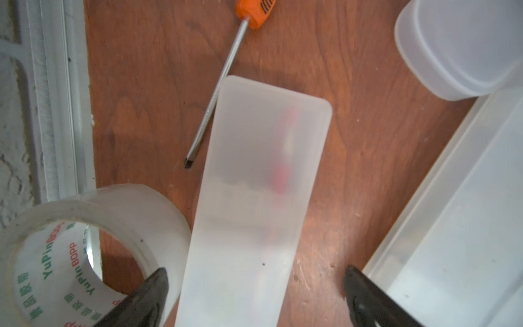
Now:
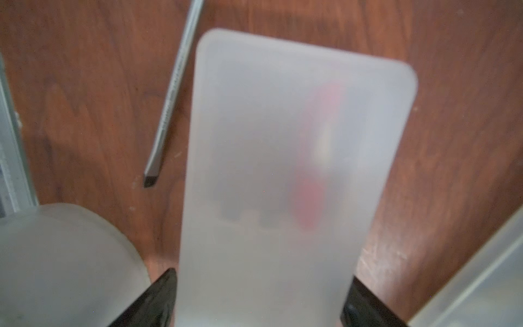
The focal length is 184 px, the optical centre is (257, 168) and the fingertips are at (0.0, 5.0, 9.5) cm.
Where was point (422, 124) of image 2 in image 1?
[362, 129]
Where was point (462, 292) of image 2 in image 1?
[394, 236]
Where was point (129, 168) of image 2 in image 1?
[173, 156]
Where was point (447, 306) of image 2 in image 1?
[386, 247]
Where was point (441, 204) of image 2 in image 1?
[378, 179]
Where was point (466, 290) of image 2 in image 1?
[396, 234]
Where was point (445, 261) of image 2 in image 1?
[384, 218]
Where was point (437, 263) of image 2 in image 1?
[380, 220]
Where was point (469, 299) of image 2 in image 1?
[398, 240]
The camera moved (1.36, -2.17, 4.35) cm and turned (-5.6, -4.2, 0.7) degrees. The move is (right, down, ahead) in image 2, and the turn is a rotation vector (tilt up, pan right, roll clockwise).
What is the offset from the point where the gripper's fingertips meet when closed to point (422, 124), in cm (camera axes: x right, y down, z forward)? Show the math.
In image 1: (362, 129)
Lens distortion: small
With the camera's turn undone = (362, 129) rotated by (5.6, 4.2, -0.7) degrees = (383, 106)
Disparity in x = 383 - 422 = -39 px
Pixels from centre = 383 - 257 = 126 px
Depth = (focal length * move right - pixels from centre * move ahead) / disparity = (184 * 1.36 - 126 * 4.35) / (-39) = (250.24 - 548.1) / (-39) = -297.86 / (-39) = 7.6 cm
Right of the camera = (x - centre x) * depth / focal length = (422 - 257) * 7.6 / 184 = 6.8 cm
Down from the camera = (y - centre y) * depth / focal length = (124 - 168) * 7.6 / 184 = -1.8 cm
From the fingertips = (right, down, depth) - fingertips = (6.8, -1.8, 7.6) - (0.0, 5.0, 9.5) = (6.8, -6.8, -1.9) cm
Between the fingers? no
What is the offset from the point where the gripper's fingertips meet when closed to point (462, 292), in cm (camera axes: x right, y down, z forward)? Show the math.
In image 1: (394, 236)
Lens distortion: small
With the camera's turn undone = (394, 236) rotated by (5.6, 4.2, -0.7) degrees = (412, 218)
Disparity in y = 218 - 292 = -74 px
Pixels from centre = 218 - 168 = 50 px
Depth = (focal length * move down - pixels from centre * move ahead) / disparity = (184 * (-2.17) - 50 * 4.35) / (-74) = (-399.28 - 217.5) / (-74) = -616.78 / (-74) = 8.3 cm
Right of the camera ~ 9.4 cm
Down from the camera ~ 5.2 cm
From the fingertips = (right, down, depth) - fingertips = (9.4, 5.2, 8.3) - (0.0, 5.0, 9.5) = (9.4, 0.2, -1.2) cm
Between the fingers? no
